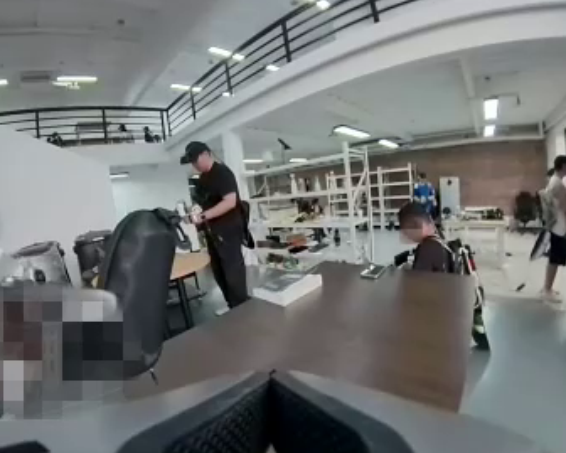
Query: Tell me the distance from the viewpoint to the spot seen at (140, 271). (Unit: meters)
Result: around 0.20 m
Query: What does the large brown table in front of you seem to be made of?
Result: It seems to be made of wood or a wood-look board.
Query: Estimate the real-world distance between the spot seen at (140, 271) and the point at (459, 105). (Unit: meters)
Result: around 5.20 m
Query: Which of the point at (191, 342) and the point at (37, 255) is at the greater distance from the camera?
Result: the point at (37, 255)
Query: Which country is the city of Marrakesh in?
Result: Marrakesh is in Morocco.
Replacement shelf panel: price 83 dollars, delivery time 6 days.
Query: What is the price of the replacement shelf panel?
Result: The replacement shelf panel costs 83 dollars.
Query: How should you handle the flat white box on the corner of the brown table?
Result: Grip opposite sides gently and keep it level.
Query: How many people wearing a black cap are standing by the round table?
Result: One
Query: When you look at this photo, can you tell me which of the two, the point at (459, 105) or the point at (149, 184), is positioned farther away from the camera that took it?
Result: the point at (149, 184)
